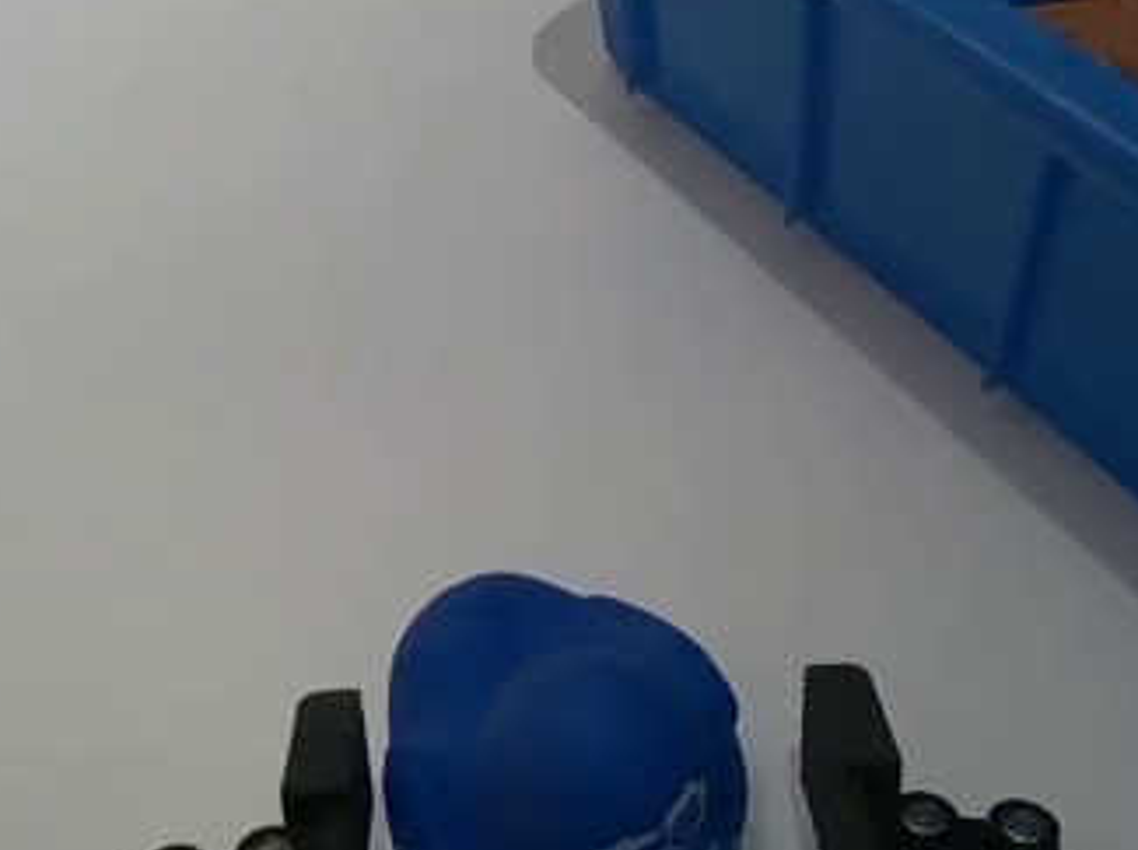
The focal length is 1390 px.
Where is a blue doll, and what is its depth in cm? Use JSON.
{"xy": [558, 764], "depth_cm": 15.0}
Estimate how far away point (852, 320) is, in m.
0.236
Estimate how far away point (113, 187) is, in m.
0.281
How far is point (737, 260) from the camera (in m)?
0.248
